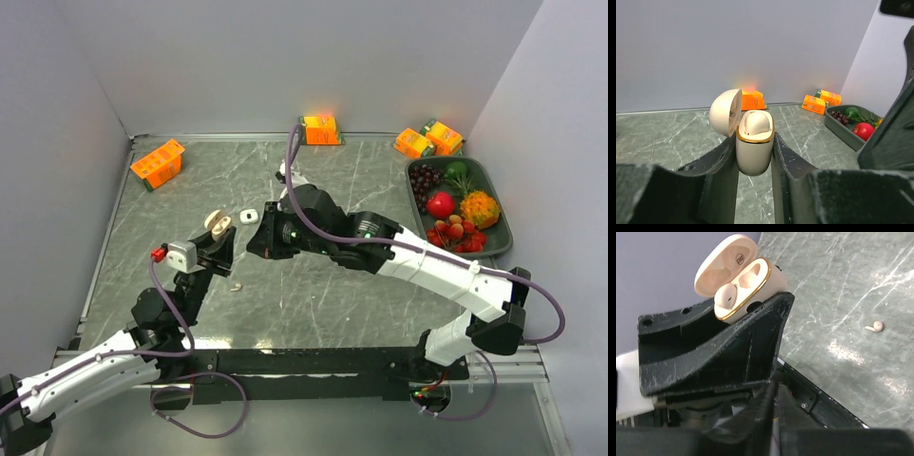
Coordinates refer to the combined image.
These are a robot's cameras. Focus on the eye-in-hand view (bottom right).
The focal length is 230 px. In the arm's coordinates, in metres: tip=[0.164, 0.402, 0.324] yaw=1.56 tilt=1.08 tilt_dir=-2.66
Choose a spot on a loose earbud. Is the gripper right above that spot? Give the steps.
Loose earbud: pixel (875, 326)
Spot straight below the gripper: (903, 373)
Error right in the image ≈ -0.042 m
Error up in the image ≈ 0.081 m
Image right, in the arm's axes = (cos(yaw), sin(yaw)) = (cos(1.56), sin(1.56)) = (0.011, 1.000)
Image up, in the arm's axes = (-sin(yaw), cos(yaw)) = (-1.000, 0.011)
Move = error right * image right + error up * image up = -0.042 * (0.011, 1.000) + 0.081 * (-1.000, 0.011) = (-0.081, -0.041) m
New position = tip + move = (0.164, 0.402) + (-0.081, -0.041) = (0.083, 0.361) m
Distance to move = sqrt((-0.081)^2 + (-0.041)^2) = 0.091 m
Lined up (within 0.02 m)? 0.091 >= 0.02, so no
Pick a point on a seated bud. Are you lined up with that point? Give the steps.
Seated bud: pixel (728, 295)
Spot straight below the gripper: (903, 373)
Error right in the image ≈ -0.028 m
Error up in the image ≈ 0.062 m
Image right, in the arm's axes = (cos(yaw), sin(yaw)) = (cos(1.56), sin(1.56)) = (0.011, 1.000)
Image up, in the arm's axes = (-sin(yaw), cos(yaw)) = (-1.000, 0.011)
Move = error right * image right + error up * image up = -0.028 * (0.011, 1.000) + 0.062 * (-1.000, 0.011) = (-0.062, -0.027) m
New position = tip + move = (0.164, 0.402) + (-0.062, -0.027) = (0.102, 0.375) m
Distance to move = sqrt((-0.062)^2 + (-0.027)^2) = 0.068 m
Lined up (within 0.02 m)? 0.068 >= 0.02, so no
